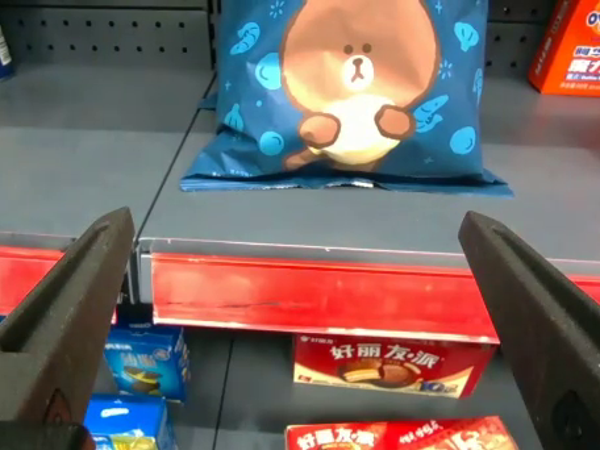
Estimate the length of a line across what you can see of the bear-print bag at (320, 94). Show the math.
Actual span: about 16.2 cm
Edges: (217, 93), (480, 97)
Span in pixels = sqrt((480 - 217)^2 + (97 - 93)^2) = 263 px
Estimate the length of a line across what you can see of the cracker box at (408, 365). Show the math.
Actual span: about 24.3 cm
Edges: (295, 358), (482, 371)
Span in pixels = sqrt((482 - 295)^2 + (371 - 358)^2) = 187 px
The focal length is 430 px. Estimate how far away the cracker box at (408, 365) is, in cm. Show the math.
Distance from the camera = focal length * actual span / span in pixels = 430 * 24.3 / 187 = 55.9 cm
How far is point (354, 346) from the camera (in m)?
0.558
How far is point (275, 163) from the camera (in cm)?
26.3
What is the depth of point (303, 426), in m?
0.473
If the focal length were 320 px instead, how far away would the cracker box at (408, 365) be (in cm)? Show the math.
Distance from the camera = focal length * actual span / span in pixels = 320 * 24.3 / 187 = 41.6 cm
